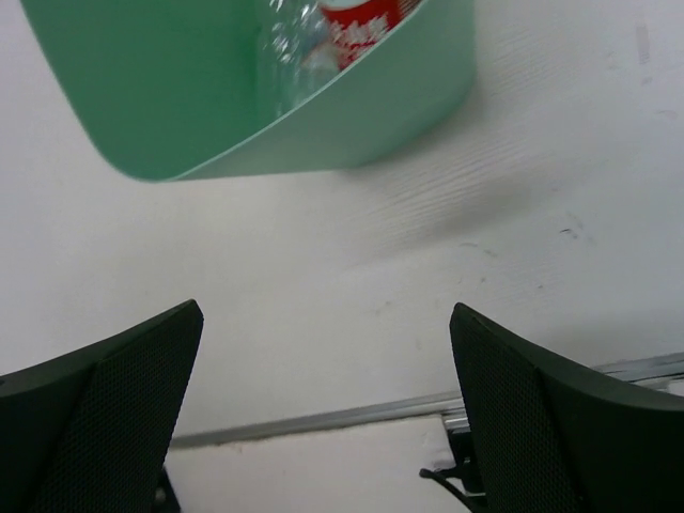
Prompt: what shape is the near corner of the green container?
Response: rounded

Prompt: Between pixel x=442, y=258 and the bin at x=160, y=86, which is further from where the shot was taken?
Response: Pixel x=442, y=258.

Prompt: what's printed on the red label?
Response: white lettering

Prompt: Tell me how far into the scene pixel x=613, y=202 sits, measured from the camera.
Response: 13.9 inches.

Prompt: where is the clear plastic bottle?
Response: It's inside the green bin.

